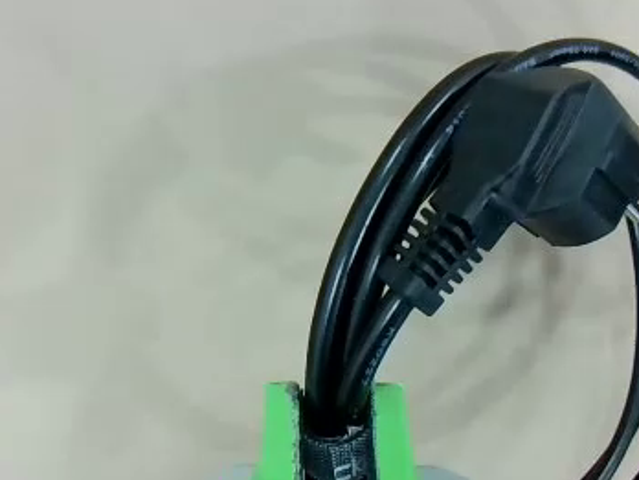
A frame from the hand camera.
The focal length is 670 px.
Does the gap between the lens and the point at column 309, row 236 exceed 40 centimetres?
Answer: No
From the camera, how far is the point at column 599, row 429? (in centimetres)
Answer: 26.4 centimetres
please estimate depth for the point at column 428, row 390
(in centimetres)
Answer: 25.2 centimetres
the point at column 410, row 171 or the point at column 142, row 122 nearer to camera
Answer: The point at column 410, row 171
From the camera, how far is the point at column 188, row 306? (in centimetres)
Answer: 23.5 centimetres
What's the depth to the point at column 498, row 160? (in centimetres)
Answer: 13.0 centimetres
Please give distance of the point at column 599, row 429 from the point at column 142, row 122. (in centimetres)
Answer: 22.3 centimetres
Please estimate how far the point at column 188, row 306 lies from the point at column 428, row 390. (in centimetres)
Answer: 9.7 centimetres
